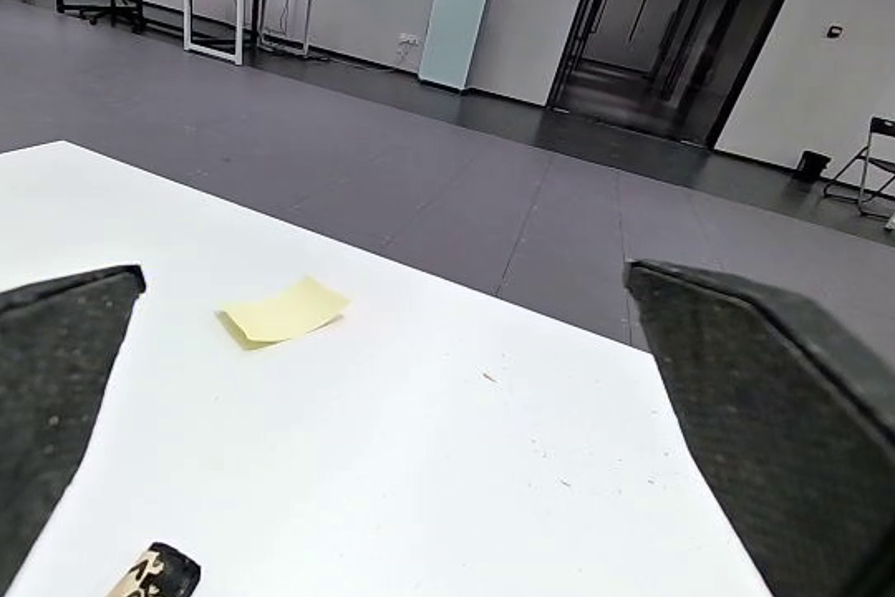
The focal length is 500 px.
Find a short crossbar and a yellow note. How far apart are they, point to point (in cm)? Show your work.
Short crossbar: pixel (143, 584), depth ~ 20.0 cm
Yellow note: pixel (285, 310), depth ~ 38.8 cm
Difference in the image plane ~ 9.1 cm
Depth difference = 38.8 - 20.0 = 18.8 cm
Straight-line distance = sqrt(difference in the image plane**2 + depth difference**2) = sqrt(9.1**2 + 18.8**2) = 20.9 cm
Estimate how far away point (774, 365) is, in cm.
6.1
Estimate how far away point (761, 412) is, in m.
0.064
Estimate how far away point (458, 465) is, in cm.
29.0
